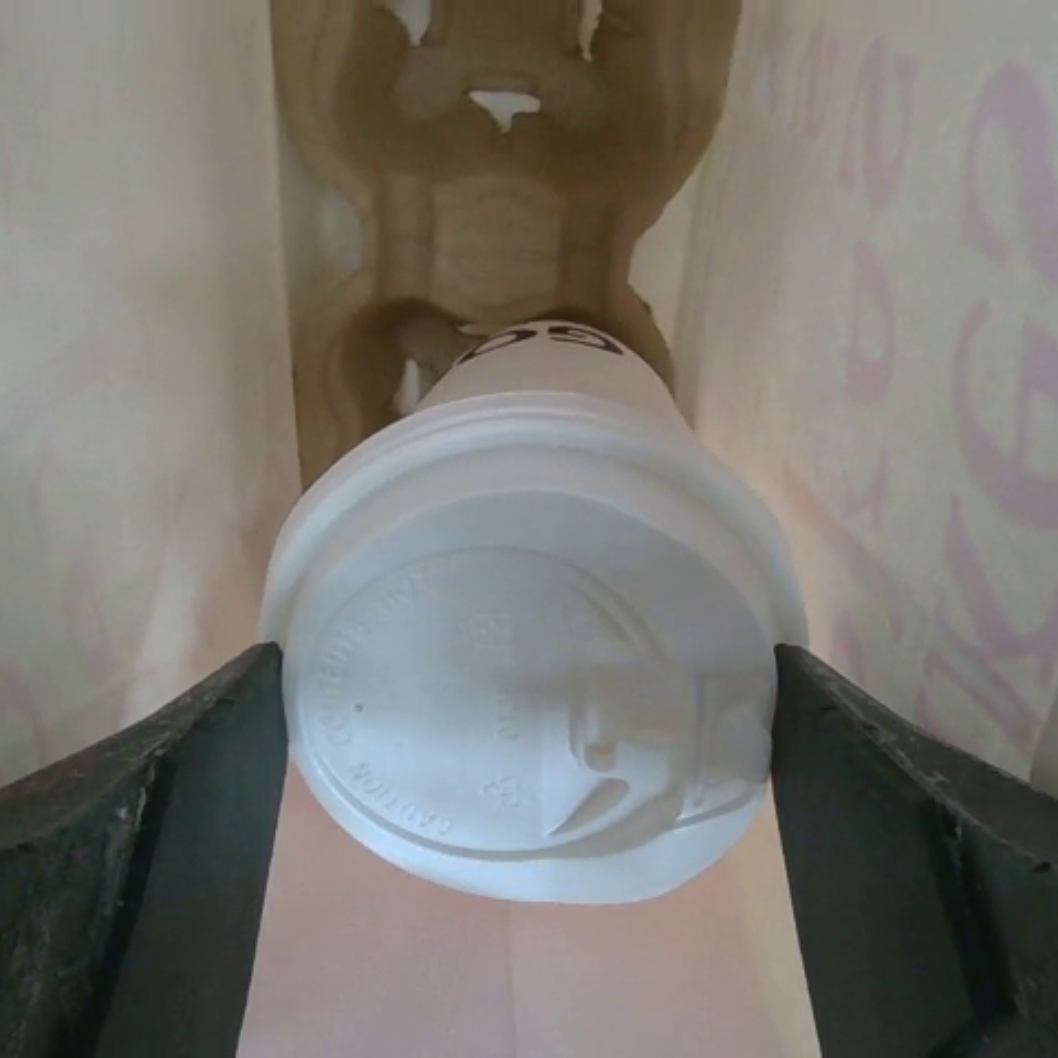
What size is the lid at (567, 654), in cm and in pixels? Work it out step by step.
Real span: about 7.2 cm
Edges: (270, 577), (769, 707)
Span in the image = sqrt((769 - 270)^2 + (707 - 577)^2) = 516 px
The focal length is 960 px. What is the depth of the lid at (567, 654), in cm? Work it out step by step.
Distance = focal length * real span / span in the image = 960 * 7.2 / 516 = 13.4 cm
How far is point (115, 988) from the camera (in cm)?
8.3
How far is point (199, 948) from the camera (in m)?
0.103
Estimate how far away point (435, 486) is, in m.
0.126
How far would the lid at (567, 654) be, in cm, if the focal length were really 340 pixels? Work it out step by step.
Distance = focal length * real span / span in the image = 340 * 7.2 / 516 = 4.7 cm
